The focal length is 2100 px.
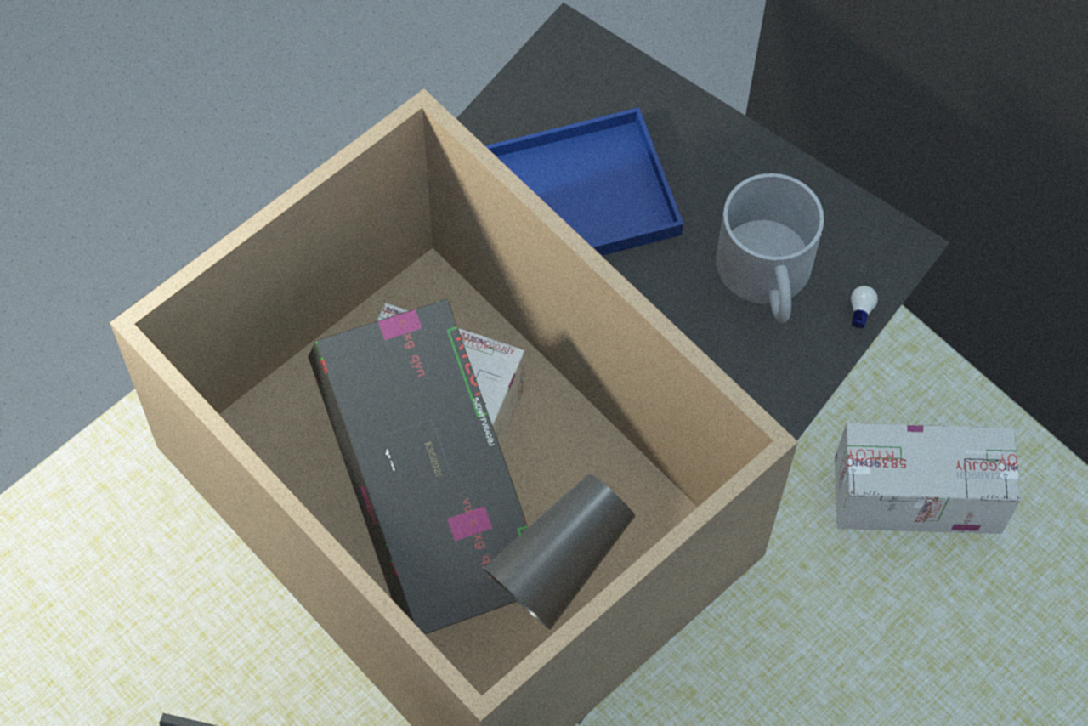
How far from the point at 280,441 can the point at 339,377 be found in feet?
0.50

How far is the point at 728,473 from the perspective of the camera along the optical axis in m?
1.59

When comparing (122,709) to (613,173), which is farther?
(613,173)

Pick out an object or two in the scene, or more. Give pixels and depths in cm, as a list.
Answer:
- box (422, 462): 158.4 cm
- bulb (863, 305): 175.8 cm

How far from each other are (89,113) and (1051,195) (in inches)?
47.92

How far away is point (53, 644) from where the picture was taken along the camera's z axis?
1.64m

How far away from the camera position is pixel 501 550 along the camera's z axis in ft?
5.20

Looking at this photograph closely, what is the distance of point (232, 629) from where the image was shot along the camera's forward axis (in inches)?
64.79

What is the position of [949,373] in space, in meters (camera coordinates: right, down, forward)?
(0.337, 0.009, 1.752)

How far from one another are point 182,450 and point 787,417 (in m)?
0.49

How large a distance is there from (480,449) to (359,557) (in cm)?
15.2

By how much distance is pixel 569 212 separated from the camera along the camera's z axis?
1.81 m

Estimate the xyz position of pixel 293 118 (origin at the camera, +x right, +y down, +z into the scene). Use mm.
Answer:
(-311, -304, 2614)

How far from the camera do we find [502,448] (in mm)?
1713

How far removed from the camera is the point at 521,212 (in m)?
1.58

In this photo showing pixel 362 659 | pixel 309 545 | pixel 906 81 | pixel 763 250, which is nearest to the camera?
pixel 309 545

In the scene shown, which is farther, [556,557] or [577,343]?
[577,343]

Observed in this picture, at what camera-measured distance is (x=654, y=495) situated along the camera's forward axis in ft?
5.57
